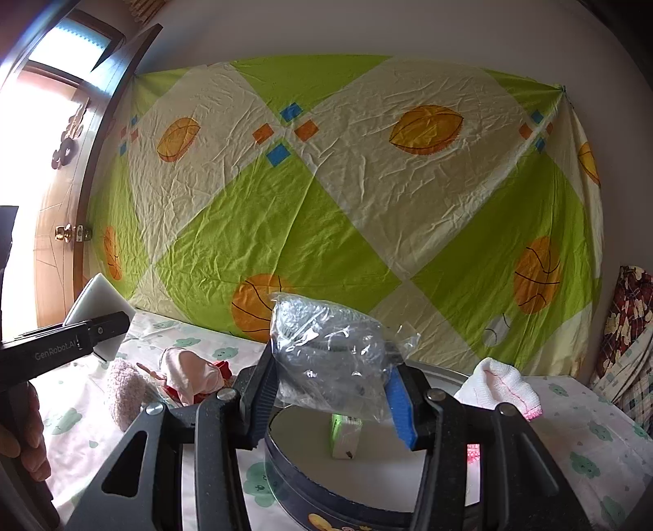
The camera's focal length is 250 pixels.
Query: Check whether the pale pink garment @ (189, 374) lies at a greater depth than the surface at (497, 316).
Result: Nope
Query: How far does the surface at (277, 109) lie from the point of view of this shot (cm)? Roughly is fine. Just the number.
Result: 42
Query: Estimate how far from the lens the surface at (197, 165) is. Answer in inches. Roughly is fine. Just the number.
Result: 18
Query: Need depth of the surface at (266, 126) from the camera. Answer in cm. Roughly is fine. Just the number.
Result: 43
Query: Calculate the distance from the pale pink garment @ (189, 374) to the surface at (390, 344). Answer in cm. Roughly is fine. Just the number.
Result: 24
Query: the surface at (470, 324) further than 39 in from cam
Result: Nope
